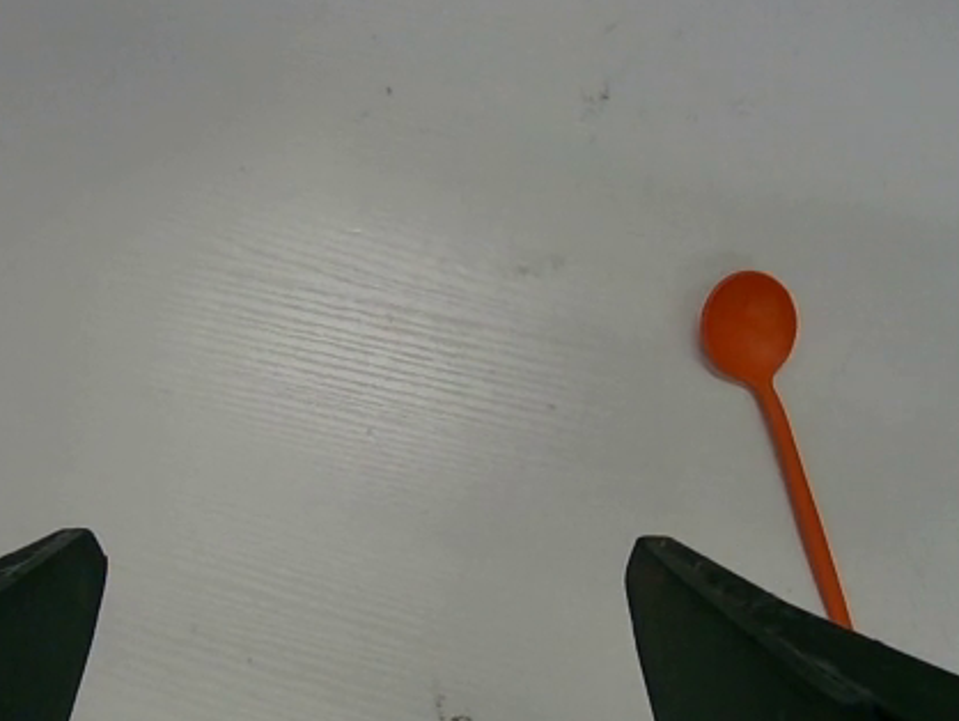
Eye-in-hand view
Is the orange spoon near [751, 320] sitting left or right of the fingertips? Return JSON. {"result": "right"}
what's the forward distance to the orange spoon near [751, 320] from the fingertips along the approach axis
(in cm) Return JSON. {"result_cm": 18.5}
